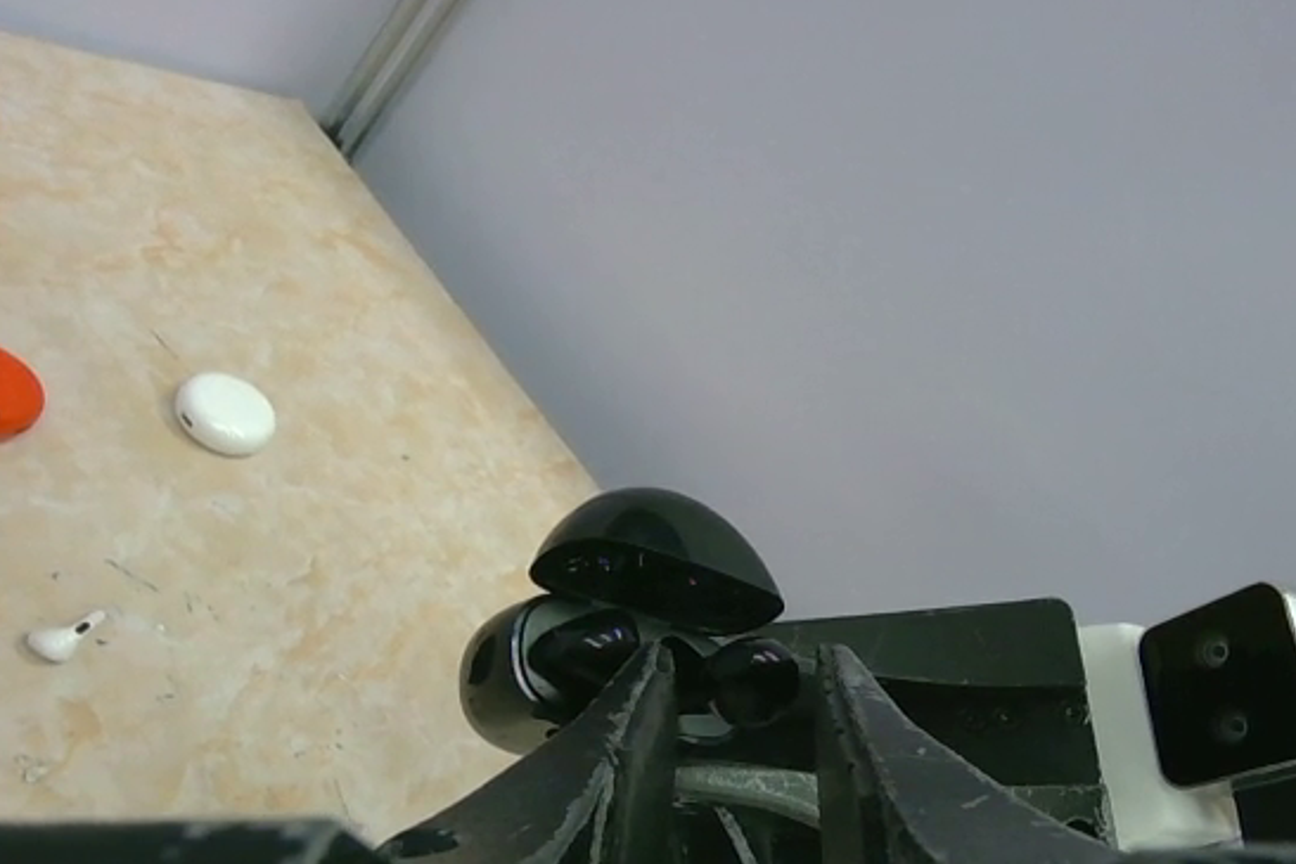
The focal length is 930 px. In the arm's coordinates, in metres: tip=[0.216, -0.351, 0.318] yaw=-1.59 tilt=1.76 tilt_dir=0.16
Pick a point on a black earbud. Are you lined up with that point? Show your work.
Black earbud: at (752, 673)
Going straight down, the gripper lands: below the picture
Error right in the picture ~ 0.005 m
Error up in the picture ~ 0.006 m
Picture right, in the arm's axes = (cos(yaw), sin(yaw)) = (cos(-1.59), sin(-1.59)) = (-0.019, -1.000)
Picture up, in the arm's axes = (-sin(yaw), cos(yaw)) = (1.000, -0.019)
Move = error right * picture right + error up * picture up = 0.005 * (-0.019, -1.000) + 0.006 * (1.000, -0.019) = (0.006, -0.005) m
Target = tip + move = (0.216, -0.351) + (0.006, -0.005) = (0.222, -0.356) m
Length of the move = sqrt(0.006**2 + (-0.005)**2) = 0.008 m
Lined up (within 0.02 m)? 0.008 < 0.02, so yes
